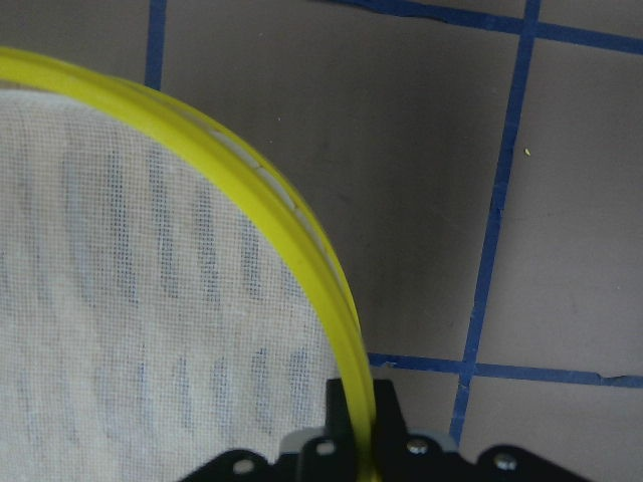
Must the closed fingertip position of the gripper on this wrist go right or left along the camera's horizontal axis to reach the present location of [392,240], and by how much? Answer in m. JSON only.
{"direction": "right", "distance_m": 0.036}

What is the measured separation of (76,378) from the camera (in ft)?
0.548

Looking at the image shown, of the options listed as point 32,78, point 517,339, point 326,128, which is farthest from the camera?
point 517,339

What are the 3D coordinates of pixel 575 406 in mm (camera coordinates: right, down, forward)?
(192, 126, 356)

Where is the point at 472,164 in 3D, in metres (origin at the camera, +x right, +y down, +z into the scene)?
(0.101, -0.052, 0.318)

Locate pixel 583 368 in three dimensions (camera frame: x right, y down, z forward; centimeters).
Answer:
(19.5, 9.6, 35.1)

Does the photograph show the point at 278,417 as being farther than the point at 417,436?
Yes

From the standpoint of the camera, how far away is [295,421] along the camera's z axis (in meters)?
0.167

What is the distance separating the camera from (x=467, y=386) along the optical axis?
0.347 meters

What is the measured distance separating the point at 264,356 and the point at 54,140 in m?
0.097

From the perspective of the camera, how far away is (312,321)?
0.156 metres

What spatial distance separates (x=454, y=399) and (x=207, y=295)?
25.3cm

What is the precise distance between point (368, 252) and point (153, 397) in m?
0.187

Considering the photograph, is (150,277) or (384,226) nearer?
(150,277)

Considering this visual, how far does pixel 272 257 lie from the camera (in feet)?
0.503

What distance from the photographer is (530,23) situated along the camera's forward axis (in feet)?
0.999

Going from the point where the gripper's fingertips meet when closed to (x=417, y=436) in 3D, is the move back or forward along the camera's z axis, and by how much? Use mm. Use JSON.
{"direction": "back", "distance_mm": 42}

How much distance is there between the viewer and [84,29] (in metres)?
0.286

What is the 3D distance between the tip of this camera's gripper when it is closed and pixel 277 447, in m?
0.035

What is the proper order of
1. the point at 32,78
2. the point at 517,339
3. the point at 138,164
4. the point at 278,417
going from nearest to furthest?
the point at 32,78 → the point at 138,164 → the point at 278,417 → the point at 517,339

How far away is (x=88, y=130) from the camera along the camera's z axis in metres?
0.143

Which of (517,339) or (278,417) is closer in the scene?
(278,417)

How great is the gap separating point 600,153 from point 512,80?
0.266 feet

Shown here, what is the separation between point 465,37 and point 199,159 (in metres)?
0.251

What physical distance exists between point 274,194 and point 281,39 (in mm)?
210

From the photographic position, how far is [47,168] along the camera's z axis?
147mm

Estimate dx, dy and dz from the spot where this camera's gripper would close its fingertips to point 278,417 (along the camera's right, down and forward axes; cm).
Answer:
(-2.8, 0.5, 0.7)
